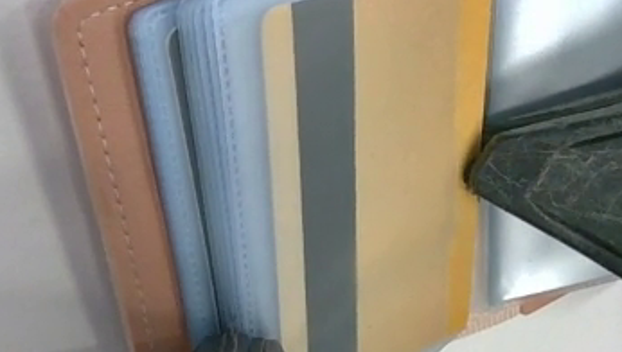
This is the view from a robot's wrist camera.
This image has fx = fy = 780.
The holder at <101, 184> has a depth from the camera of 129 mm.
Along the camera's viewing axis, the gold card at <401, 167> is 154 mm out.
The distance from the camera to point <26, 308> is 130 mm.
